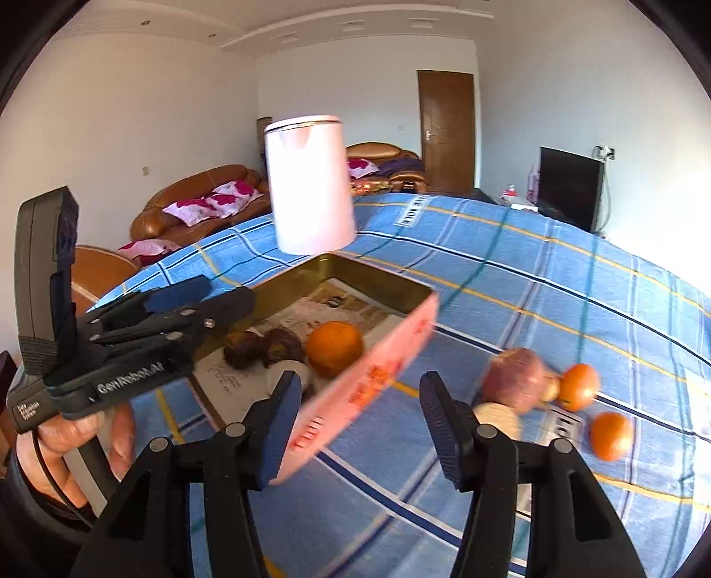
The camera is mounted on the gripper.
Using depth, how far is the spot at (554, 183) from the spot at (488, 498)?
Roughly 81.5 inches.
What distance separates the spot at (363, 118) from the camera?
135.0 inches, roughly.
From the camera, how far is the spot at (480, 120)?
Estimated at 125.6 inches.
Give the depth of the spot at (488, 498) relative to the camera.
It's about 1.9 inches away.
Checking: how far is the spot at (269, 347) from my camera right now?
Roughly 8.2 inches.
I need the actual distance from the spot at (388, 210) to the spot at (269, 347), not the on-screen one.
The distance is about 14.3 inches.
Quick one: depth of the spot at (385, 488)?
5.4 inches, roughly.
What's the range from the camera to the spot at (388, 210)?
Around 18.8 inches.
